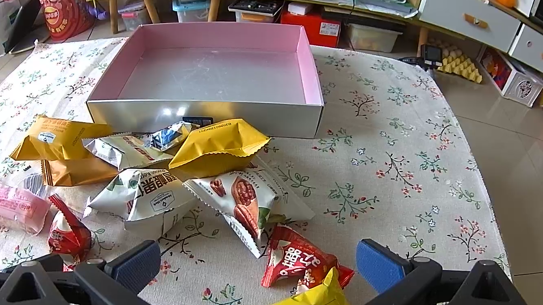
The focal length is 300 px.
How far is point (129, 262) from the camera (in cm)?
9.7
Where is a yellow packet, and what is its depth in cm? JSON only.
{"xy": [220, 147], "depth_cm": 21.4}
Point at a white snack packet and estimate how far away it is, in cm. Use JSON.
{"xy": [148, 199], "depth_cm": 21.5}
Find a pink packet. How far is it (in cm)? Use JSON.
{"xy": [6, 202], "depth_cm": 22.3}
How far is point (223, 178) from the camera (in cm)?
22.1
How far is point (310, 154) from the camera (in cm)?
30.9
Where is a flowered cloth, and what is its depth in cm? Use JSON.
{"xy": [387, 171], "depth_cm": 30.0}
